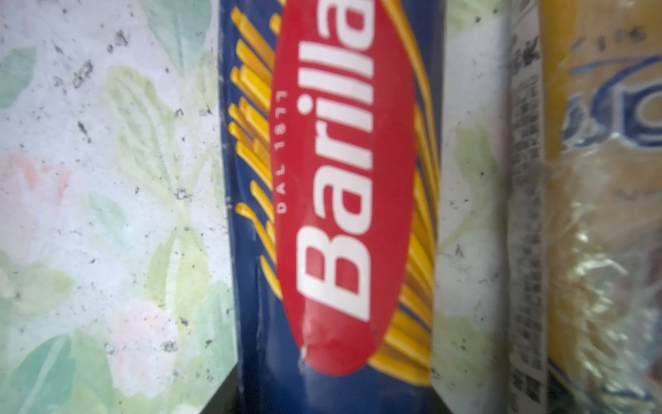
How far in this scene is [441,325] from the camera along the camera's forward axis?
9.6cm

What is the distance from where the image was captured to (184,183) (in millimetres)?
99

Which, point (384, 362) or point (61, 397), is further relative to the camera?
point (61, 397)

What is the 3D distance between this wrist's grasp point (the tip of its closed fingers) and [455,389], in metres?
0.06

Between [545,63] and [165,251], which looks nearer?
[545,63]

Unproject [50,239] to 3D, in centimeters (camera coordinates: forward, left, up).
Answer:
(10.1, 11.9, -0.8)

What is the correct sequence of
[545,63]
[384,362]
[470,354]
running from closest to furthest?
[384,362] → [545,63] → [470,354]

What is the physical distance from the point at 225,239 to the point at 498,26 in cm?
13.8

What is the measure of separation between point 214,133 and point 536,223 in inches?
4.85

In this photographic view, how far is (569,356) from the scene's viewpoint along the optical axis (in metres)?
0.07

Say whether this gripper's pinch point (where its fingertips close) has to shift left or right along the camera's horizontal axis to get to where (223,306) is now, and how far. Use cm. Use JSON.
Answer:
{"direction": "left", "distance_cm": 4.2}

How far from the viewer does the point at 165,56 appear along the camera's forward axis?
0.10 meters

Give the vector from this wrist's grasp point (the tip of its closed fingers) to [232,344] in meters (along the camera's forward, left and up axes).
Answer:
(0.005, 0.038, 0.001)

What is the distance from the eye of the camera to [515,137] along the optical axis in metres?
0.08

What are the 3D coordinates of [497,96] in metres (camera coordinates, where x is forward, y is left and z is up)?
(0.094, -0.070, 0.047)

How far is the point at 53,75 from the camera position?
0.10 m

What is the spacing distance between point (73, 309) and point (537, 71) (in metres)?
0.20

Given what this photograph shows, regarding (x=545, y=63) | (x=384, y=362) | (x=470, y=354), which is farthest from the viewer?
(x=470, y=354)

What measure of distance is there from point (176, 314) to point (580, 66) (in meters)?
0.16

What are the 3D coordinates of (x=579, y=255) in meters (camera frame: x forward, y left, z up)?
(0.068, -0.075, -0.010)

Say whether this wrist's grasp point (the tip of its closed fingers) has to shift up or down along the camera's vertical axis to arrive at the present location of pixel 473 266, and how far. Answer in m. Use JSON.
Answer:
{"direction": "up", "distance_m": 0.032}

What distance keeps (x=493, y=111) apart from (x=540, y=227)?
4.7 centimetres

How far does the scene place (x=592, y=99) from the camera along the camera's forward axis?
66 millimetres

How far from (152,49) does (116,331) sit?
0.11 meters

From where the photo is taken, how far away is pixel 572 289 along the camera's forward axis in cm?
6.9

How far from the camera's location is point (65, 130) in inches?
3.93
